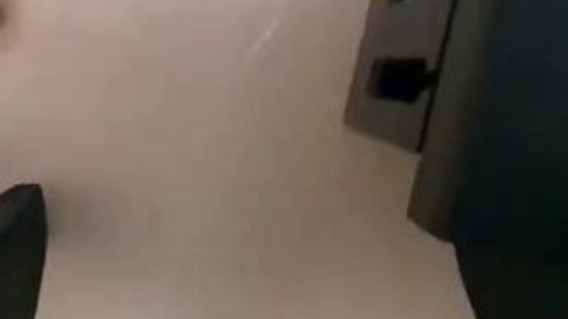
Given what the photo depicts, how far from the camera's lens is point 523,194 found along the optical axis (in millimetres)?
73

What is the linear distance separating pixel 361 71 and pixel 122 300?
59 mm

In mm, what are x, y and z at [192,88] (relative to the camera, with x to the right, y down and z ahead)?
(-16, -13, 108)

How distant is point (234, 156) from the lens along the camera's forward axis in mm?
111

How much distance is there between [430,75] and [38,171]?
2.71 inches

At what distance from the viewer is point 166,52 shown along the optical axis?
0.11 m

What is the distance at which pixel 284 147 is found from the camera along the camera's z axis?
4.40 inches

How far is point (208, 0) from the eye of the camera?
0.11 m

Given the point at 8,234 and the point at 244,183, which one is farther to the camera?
the point at 244,183

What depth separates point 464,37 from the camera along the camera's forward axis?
7.3 cm

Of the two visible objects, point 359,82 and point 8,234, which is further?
point 359,82

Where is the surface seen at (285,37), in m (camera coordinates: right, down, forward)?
(0.000, -0.022, 0.109)

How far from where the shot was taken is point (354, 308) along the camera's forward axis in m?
0.12

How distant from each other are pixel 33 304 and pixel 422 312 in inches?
2.73

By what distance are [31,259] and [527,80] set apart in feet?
0.24

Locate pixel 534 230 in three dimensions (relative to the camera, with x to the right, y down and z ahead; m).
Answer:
(0.028, 0.008, 0.075)

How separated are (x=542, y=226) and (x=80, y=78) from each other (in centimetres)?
7.5

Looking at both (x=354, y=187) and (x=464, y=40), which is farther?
(x=354, y=187)

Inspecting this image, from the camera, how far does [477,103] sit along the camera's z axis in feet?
0.23

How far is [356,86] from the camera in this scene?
0.11 m
